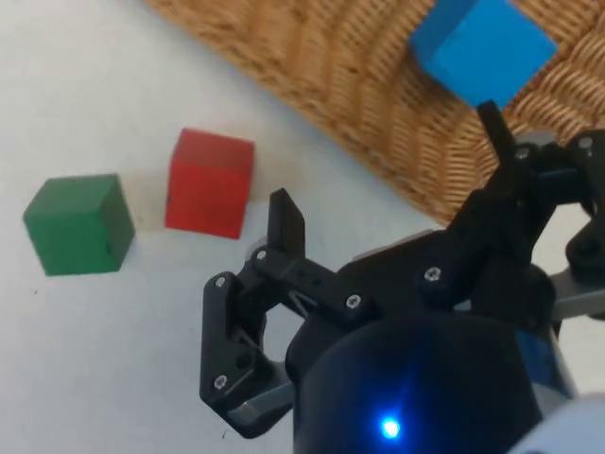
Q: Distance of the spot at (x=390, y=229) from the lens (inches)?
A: 16.9
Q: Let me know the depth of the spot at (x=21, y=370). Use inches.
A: 20.0
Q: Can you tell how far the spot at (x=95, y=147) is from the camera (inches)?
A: 15.5
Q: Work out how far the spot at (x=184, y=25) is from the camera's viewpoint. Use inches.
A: 11.5
